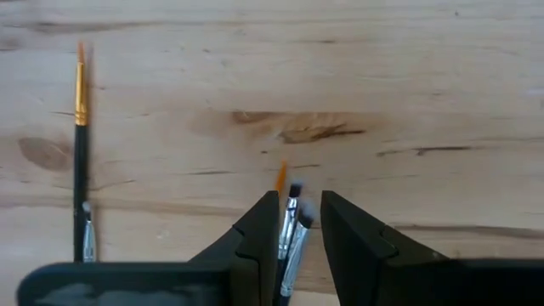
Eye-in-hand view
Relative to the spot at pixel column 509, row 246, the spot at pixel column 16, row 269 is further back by three inches.
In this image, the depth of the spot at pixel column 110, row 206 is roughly five inches.
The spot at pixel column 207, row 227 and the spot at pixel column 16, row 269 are six inches apart.
